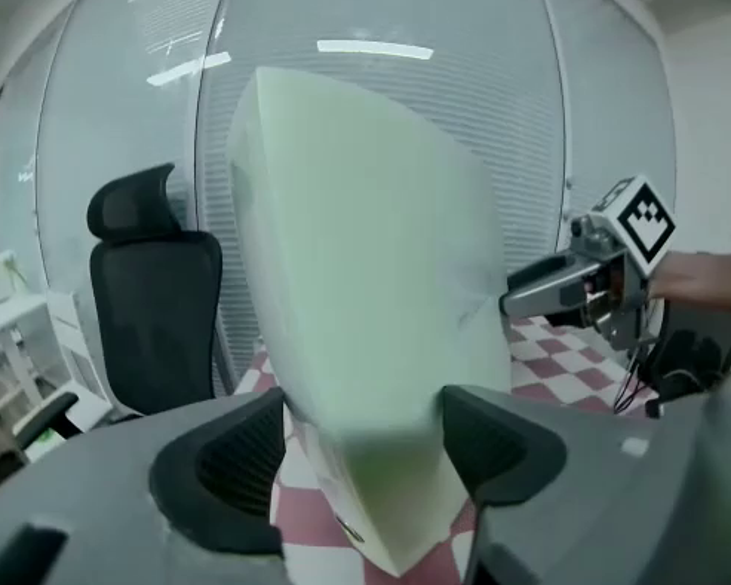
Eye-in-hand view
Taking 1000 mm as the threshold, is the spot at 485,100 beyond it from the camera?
no
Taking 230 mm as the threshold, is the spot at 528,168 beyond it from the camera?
yes
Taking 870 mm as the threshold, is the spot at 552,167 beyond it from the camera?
no
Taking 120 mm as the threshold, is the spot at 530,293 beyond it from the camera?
yes
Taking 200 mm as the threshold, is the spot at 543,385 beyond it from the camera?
yes
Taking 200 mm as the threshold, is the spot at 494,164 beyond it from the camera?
yes
